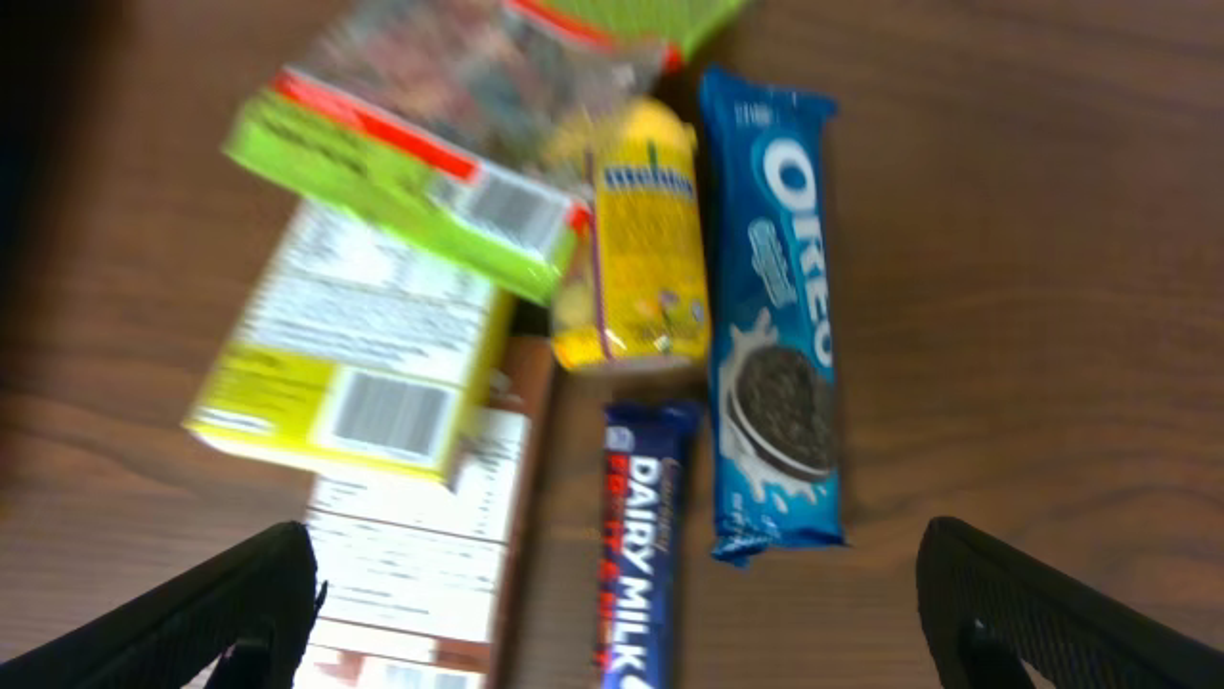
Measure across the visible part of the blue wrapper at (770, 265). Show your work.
Physical size ~ 17.4 cm
Edge pixels: (767, 88), (775, 547)
Size in pixels = sqrt((775 - 767)**2 + (547 - 88)**2) = 459 px
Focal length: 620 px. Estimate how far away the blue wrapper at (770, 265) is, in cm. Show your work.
Distance from the camera = focal length * physical size / size in pixels = 620 * 17.4 / 459 = 23.5 cm
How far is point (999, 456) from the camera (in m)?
0.25
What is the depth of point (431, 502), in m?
0.21
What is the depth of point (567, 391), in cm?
25.1
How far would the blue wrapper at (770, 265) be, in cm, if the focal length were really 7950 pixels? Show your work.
Distance from the camera = focal length * physical size / size in pixels = 7950 * 17.4 / 459 = 301.4 cm
